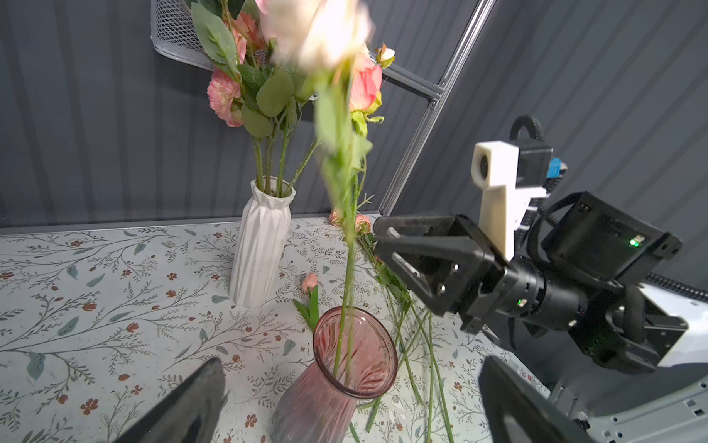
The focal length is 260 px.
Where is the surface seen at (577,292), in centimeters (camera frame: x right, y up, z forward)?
(20.5, -6.1, 23.9)

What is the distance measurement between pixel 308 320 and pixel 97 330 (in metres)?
0.33

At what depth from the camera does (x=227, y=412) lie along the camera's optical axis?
37.2cm

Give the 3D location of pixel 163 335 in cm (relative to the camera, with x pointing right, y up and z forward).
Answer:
(-30.9, -17.2, 41.6)

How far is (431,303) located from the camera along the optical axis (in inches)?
8.71

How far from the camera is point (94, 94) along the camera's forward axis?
1.430 feet

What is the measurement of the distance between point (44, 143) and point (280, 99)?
17.71 inches

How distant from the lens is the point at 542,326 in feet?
0.83

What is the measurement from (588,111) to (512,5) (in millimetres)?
349

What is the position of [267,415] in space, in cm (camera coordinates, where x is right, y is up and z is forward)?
(-13.1, -27.3, 38.7)

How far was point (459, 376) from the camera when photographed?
1.893 ft

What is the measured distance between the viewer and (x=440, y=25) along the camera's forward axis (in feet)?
2.40

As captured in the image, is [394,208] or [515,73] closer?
[515,73]

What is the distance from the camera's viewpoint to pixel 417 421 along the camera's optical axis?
18.31 inches

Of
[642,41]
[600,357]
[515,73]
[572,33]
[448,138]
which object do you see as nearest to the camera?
[600,357]

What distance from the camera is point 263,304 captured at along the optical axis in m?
0.53

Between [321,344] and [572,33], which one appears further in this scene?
[572,33]

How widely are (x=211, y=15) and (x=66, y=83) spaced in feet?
1.17

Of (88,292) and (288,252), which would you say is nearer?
(88,292)

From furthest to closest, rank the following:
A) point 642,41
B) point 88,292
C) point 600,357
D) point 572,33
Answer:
point 572,33, point 642,41, point 88,292, point 600,357

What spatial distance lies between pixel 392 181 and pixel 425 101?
29.3 centimetres

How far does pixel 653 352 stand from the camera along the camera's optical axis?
0.24 metres

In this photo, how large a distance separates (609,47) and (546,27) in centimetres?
15.0
